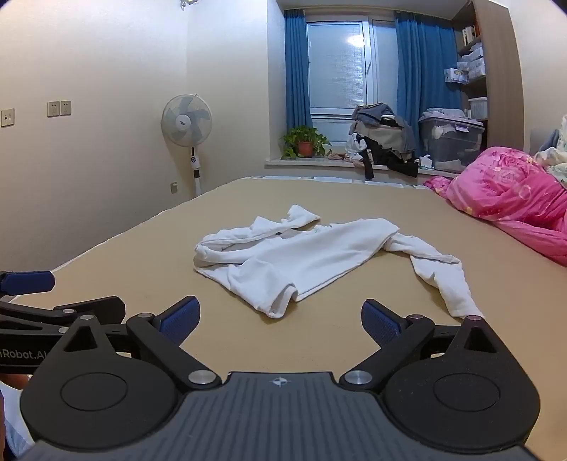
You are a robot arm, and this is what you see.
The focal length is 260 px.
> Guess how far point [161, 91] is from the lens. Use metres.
I'd say 1.92 m.
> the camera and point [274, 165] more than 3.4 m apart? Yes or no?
No.
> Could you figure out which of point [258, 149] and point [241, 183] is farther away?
My answer is point [258, 149].
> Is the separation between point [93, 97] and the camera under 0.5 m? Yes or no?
No.
